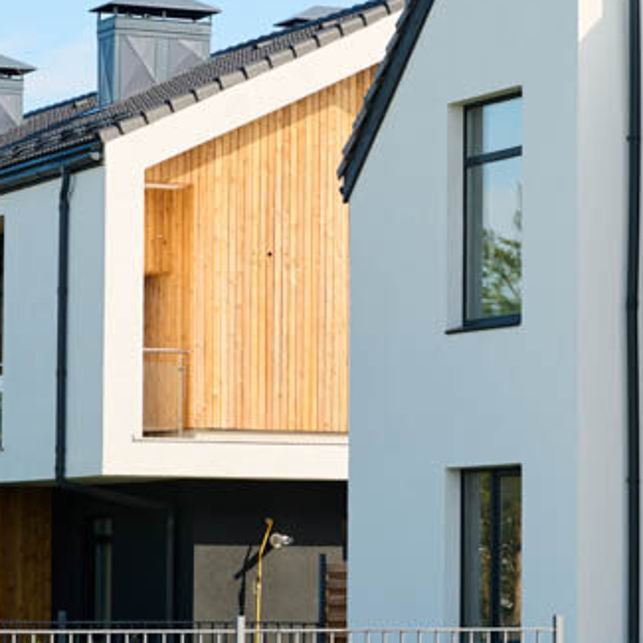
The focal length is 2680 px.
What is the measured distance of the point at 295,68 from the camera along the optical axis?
32.7 meters

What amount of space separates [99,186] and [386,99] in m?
5.76

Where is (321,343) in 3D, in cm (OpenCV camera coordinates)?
(0, 27, 3314)

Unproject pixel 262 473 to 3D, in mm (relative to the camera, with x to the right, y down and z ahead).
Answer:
(-706, 1818, 32126)

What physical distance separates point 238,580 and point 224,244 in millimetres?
4221

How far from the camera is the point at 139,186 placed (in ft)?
104

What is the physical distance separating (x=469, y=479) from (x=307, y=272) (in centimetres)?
830

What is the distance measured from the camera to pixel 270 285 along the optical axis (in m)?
32.9

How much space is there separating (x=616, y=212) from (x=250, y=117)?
9.91 metres

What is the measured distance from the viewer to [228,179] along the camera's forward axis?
107 ft

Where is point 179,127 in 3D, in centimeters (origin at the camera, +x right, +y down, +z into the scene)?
(-170, -232, 3212)

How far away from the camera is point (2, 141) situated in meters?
42.6

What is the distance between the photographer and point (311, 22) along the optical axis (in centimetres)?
3890

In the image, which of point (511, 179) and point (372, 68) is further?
point (372, 68)

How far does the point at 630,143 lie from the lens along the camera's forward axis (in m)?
23.4

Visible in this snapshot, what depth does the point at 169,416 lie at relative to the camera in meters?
32.0

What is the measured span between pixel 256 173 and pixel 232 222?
702 millimetres

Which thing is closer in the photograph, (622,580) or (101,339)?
(622,580)

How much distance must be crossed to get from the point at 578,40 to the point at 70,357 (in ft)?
35.1

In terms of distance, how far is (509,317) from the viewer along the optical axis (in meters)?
24.6
